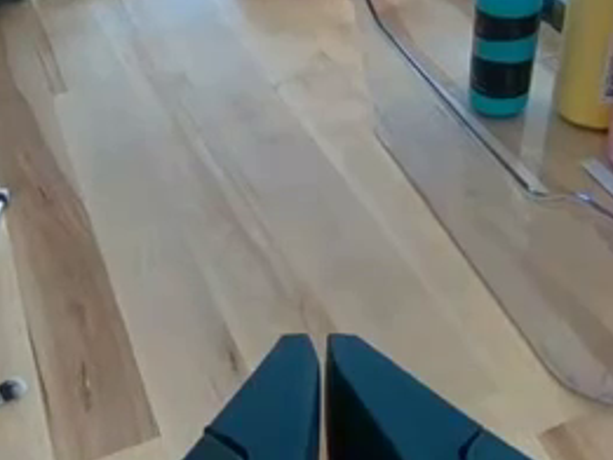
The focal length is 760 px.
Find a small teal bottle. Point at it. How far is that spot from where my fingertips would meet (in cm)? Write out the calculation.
Where the fingertips would meet: pixel (329, 360), depth ≈ 10.9 cm
Small teal bottle: pixel (508, 19), depth ≈ 38.8 cm
Forward = object depth - fingertip depth = 38.8 - 10.9 = 27.9 cm
Right of the fingertips ≈ 11.8 cm
Down from the fingertips ≈ -12.6 cm
Total distance = √(forward² + right² + down²) = √(27.9² + 11.8² + (-12.6)²) = 32.8 cm
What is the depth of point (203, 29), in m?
0.55
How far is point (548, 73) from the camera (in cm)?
45.7
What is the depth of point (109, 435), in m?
0.32
